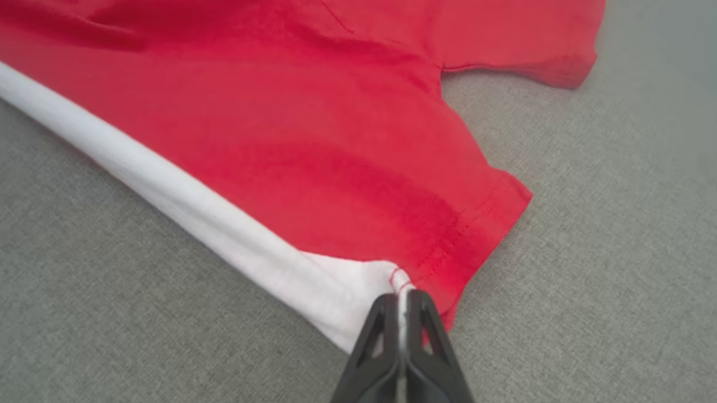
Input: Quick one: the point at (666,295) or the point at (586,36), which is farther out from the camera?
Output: The point at (586,36)
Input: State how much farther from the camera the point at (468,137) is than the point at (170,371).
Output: 4.7 centimeters
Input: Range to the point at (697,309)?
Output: 17.4 centimeters
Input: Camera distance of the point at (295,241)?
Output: 17.2 centimeters
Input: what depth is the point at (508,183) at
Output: 19.5 centimeters
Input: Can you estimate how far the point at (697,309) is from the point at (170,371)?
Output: 24.5 centimeters
